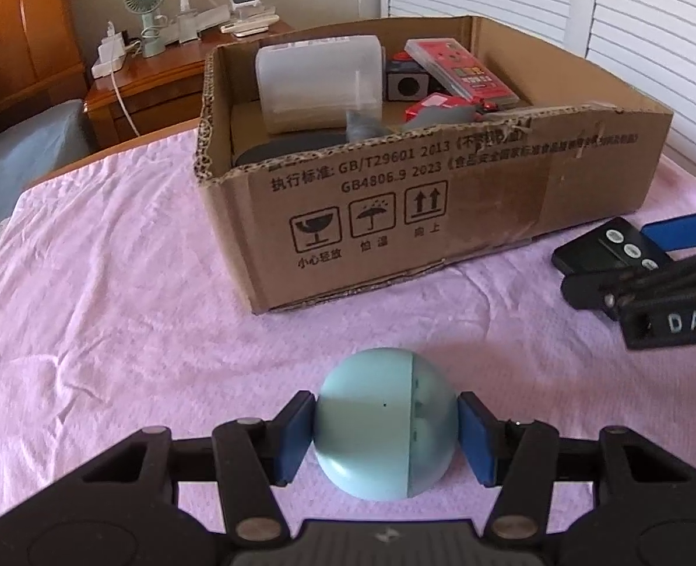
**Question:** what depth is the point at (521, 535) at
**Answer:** 5.4 centimetres.

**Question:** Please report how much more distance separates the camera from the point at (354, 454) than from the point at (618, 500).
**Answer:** 7.3 centimetres.

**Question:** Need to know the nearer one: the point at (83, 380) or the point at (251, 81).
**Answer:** The point at (83, 380).

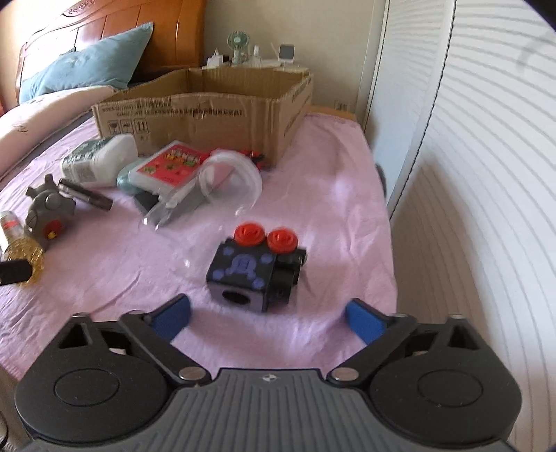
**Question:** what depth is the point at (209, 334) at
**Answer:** 14.0 centimetres.

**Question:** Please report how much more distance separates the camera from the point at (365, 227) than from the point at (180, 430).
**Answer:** 16.5 centimetres.

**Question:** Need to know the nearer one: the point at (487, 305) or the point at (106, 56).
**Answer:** The point at (487, 305).

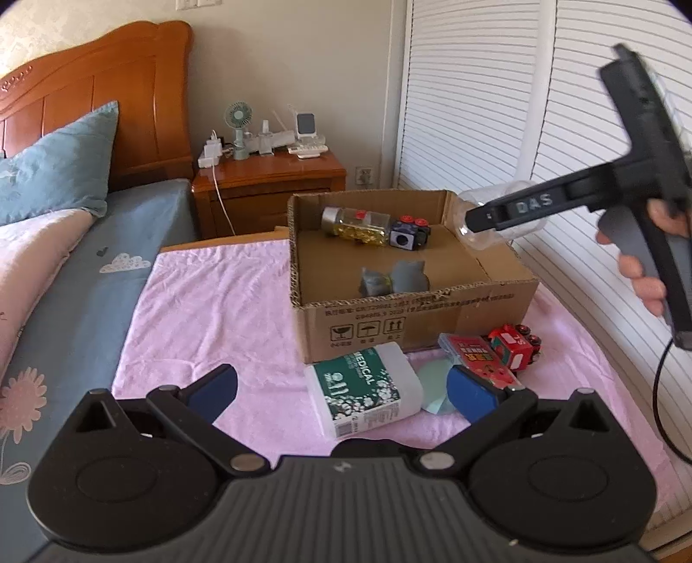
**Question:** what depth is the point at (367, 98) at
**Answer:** 115.6 centimetres.

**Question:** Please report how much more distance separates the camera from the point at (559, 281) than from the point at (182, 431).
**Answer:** 49.2 centimetres.

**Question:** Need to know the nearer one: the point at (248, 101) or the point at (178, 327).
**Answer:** The point at (178, 327).

